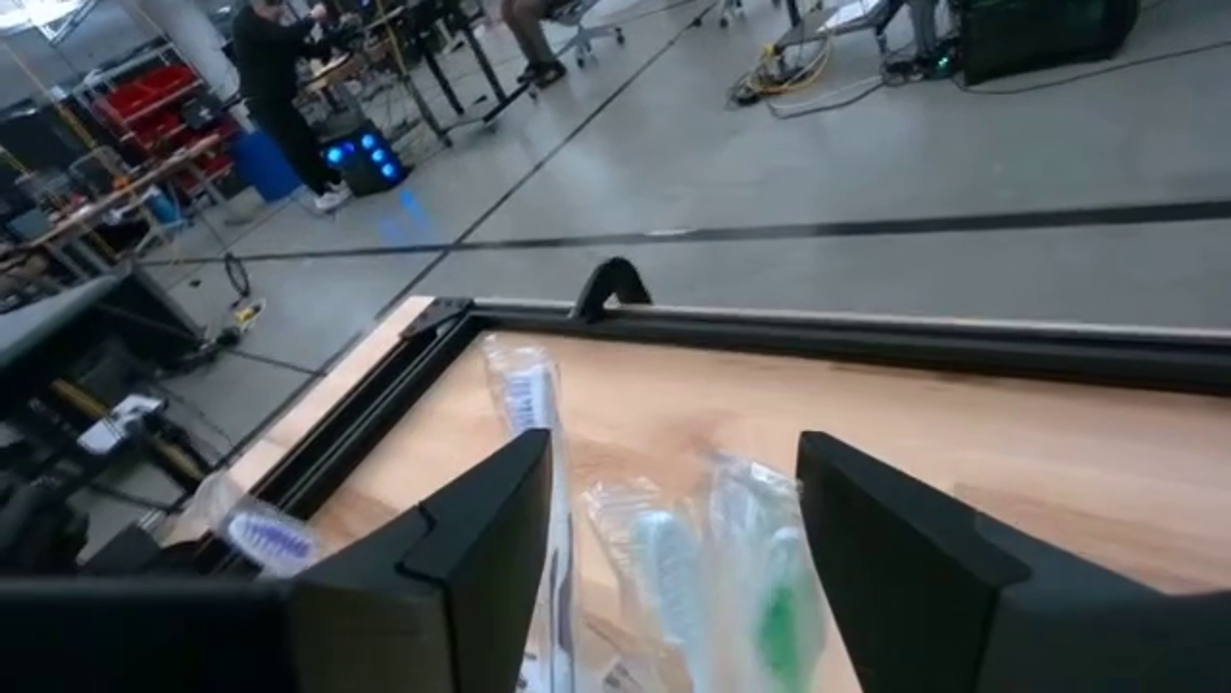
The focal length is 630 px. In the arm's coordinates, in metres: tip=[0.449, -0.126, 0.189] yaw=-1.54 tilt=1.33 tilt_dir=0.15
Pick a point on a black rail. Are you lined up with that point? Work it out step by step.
Black rail: at (808, 328)
Where the gripper would land, going straight down: below the image
Gap right in the image ≈ 0.040 m
Gap up in the image ≈ 0.256 m
Image right, in the arm's axes = (cos(yaw), sin(yaw)) = (cos(-1.54), sin(-1.54)) = (0.031, -1.000)
Image up, in the arm's axes = (-sin(yaw), cos(yaw)) = (1.000, 0.031)
Move = gap right × image right + gap up × image up = 0.040 × (0.031, -1.000) + 0.256 × (1.000, 0.031) = (0.257, -0.032) m
Goal = tip + move = (0.449, -0.126) + (0.257, -0.032) = (0.706, -0.158) m
Length of the move = √(0.257² + (-0.032)²) = 0.259 m
Lined up (within 0.02 m)? 0.259 ≥ 0.02, so no
